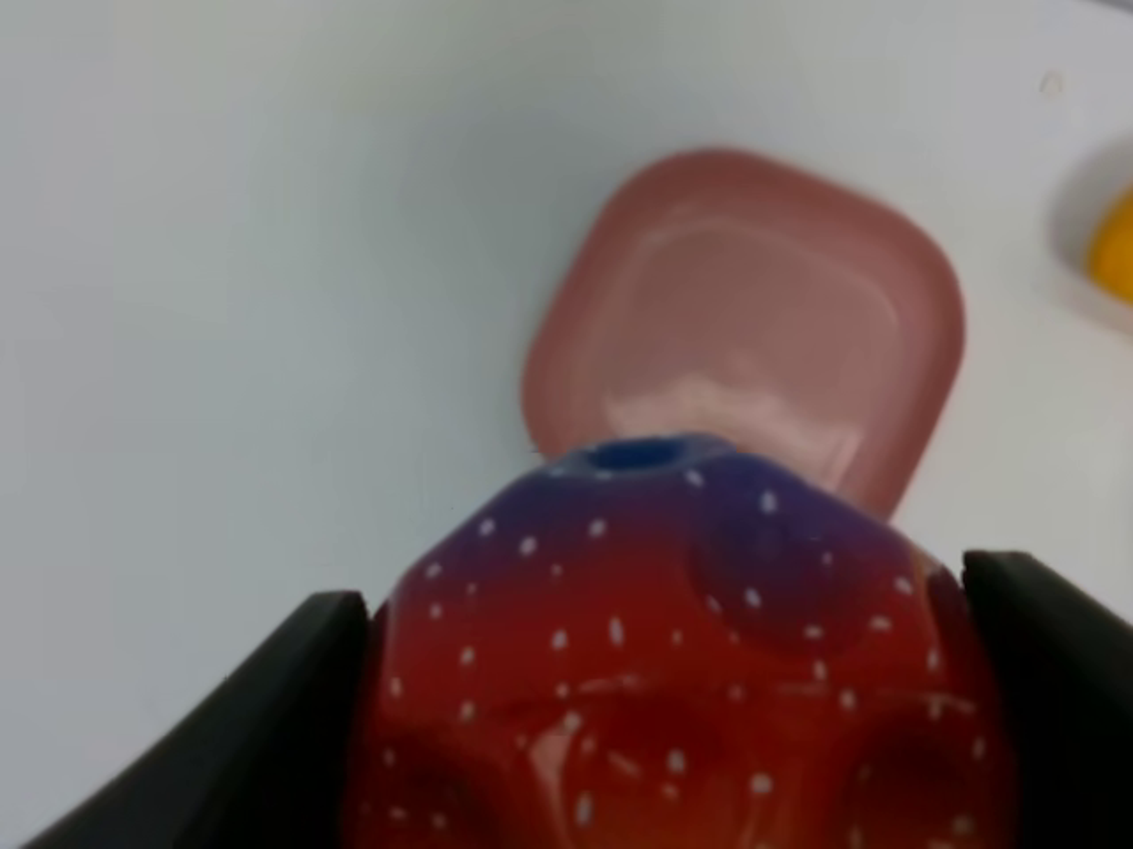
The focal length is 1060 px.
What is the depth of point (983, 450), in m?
0.359
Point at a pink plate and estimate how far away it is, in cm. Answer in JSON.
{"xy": [763, 299], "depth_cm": 37.7}
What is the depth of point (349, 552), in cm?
38.5
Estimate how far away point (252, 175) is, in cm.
42.4
